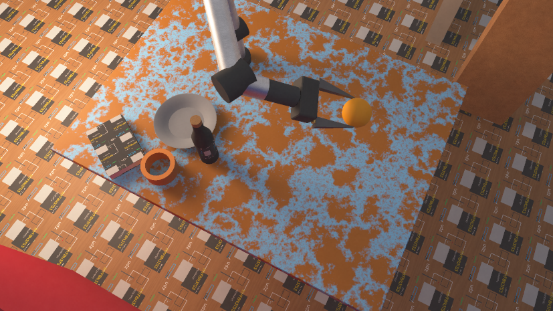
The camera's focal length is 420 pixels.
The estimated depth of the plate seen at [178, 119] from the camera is 1.40 meters.
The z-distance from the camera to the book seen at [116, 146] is 1.33 meters.
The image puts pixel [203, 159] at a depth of 1.30 meters.
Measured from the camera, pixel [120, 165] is 1.30 meters away.
